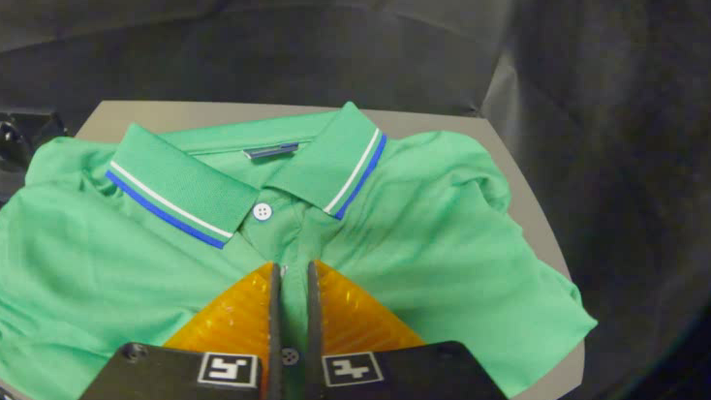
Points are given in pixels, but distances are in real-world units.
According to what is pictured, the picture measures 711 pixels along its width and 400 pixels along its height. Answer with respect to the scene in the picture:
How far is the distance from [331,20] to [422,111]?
30.0 centimetres

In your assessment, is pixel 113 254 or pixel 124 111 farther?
pixel 124 111

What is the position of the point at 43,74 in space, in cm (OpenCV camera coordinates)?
(-66.6, -27.6, 35.4)

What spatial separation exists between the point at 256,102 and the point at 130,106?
42.5 cm

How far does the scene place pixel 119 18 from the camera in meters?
0.339

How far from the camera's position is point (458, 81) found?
0.580 m

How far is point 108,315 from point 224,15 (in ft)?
1.798

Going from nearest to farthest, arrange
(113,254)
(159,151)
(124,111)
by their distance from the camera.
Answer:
(113,254), (159,151), (124,111)

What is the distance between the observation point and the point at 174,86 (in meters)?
0.523

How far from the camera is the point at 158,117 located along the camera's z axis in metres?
0.210

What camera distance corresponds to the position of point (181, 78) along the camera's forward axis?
512 millimetres

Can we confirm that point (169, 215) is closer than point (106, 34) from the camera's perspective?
Yes

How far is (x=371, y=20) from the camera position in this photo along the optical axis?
0.479 m

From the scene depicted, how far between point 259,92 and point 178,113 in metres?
0.422

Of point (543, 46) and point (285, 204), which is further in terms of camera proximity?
point (543, 46)

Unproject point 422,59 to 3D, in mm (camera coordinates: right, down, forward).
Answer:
(143, -304, 543)

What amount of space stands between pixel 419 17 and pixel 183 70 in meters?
0.477

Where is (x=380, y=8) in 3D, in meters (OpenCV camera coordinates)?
(0.061, -0.383, 0.456)

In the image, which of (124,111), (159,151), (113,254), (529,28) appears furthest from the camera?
(529,28)

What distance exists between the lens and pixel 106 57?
0.398m

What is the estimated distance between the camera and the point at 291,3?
0.427 meters

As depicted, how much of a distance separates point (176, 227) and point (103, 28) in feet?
1.825

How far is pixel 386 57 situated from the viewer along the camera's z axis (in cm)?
54.9
